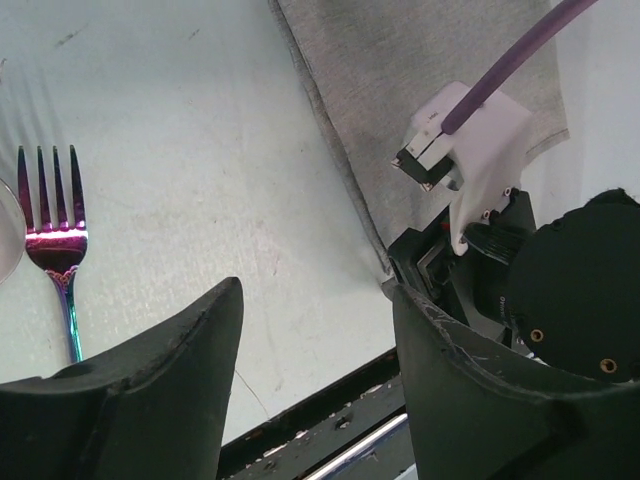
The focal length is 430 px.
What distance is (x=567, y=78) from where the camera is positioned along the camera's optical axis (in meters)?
0.445

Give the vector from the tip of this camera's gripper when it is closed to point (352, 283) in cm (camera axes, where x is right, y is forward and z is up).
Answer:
(2.7, 18.3, -1.5)

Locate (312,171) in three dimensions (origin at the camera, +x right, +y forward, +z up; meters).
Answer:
(-0.005, 0.287, 0.046)

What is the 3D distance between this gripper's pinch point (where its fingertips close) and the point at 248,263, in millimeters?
133

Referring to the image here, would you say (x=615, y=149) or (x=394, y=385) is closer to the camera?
(x=394, y=385)

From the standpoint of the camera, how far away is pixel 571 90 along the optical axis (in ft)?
1.495

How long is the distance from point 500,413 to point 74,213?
0.693 feet

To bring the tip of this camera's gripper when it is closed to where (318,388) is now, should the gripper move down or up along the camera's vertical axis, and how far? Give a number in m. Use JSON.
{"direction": "down", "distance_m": 0.099}

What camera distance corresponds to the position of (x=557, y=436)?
52mm

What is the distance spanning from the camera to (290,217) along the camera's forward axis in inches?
11.23

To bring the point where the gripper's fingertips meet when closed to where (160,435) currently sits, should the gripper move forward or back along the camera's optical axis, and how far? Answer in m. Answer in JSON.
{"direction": "back", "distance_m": 0.074}

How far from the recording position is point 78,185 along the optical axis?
20.6 centimetres

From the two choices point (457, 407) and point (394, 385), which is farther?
point (394, 385)

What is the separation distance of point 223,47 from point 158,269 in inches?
5.03

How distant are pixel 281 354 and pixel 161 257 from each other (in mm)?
116

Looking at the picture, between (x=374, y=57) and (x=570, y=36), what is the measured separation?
26.5 cm

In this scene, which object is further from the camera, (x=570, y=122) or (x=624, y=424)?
(x=570, y=122)

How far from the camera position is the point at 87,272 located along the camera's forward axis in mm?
220

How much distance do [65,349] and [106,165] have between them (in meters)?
0.098

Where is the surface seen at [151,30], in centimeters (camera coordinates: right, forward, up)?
(-8.3, 21.1, 10.4)

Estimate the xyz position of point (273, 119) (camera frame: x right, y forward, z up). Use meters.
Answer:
(-0.028, 0.261, 0.073)

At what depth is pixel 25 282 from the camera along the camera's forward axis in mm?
204

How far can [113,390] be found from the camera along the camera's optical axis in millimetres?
60

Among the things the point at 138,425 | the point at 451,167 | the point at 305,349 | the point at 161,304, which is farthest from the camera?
the point at 305,349

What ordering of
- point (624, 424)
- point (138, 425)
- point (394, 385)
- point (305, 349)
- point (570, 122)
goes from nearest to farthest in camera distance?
point (624, 424) < point (138, 425) < point (305, 349) < point (394, 385) < point (570, 122)

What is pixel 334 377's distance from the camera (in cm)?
34.7

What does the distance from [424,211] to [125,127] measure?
0.239 metres
